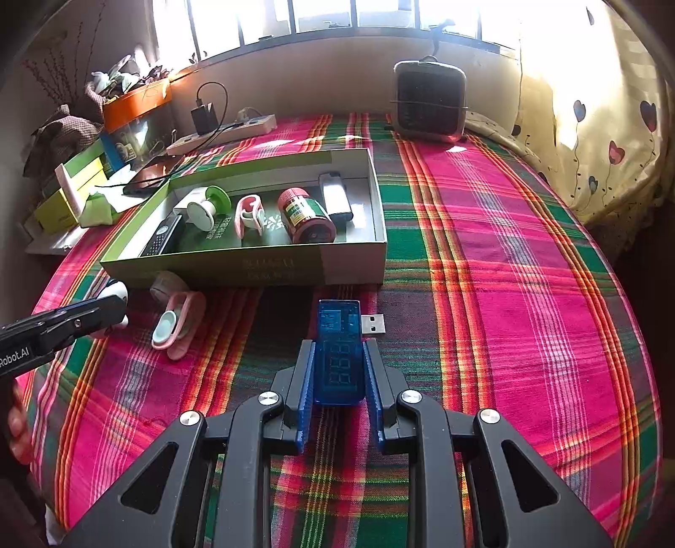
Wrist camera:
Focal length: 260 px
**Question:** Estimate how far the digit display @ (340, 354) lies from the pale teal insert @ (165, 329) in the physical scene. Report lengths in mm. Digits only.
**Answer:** 108

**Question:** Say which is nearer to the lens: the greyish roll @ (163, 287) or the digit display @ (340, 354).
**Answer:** digit display

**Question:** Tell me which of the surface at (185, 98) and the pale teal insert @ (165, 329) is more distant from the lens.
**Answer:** surface at (185, 98)

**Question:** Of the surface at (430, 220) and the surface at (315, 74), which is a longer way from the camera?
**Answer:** surface at (315, 74)

